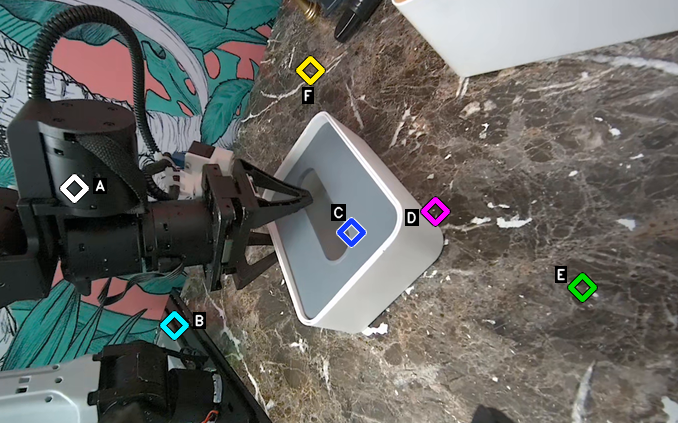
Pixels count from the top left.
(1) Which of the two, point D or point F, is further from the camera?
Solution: Point F.
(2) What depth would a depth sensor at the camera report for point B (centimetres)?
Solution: Approx. 59.3 cm.
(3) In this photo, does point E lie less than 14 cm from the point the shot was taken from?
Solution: Nope.
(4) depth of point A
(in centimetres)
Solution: Approx. 17.9 cm.
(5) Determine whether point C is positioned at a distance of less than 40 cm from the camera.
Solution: Yep.
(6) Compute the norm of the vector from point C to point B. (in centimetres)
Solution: Approx. 49.8 cm.
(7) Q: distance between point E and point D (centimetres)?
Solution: Approx. 11.1 cm.
